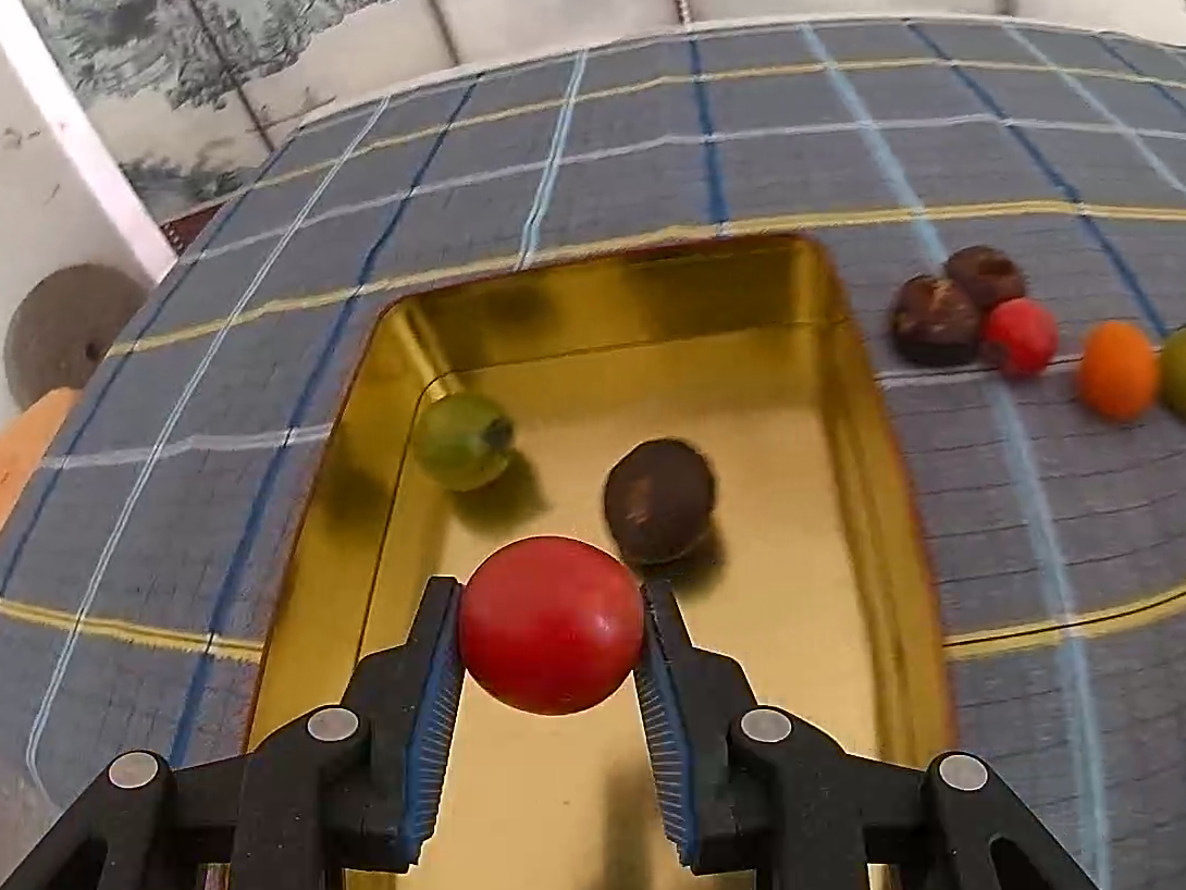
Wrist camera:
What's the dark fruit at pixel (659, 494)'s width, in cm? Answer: Around 3.6cm
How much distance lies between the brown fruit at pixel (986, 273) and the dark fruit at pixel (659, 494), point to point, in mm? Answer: Around 169mm
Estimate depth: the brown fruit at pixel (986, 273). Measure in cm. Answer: Around 22.4cm
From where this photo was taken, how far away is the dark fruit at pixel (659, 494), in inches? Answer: Around 7.7in
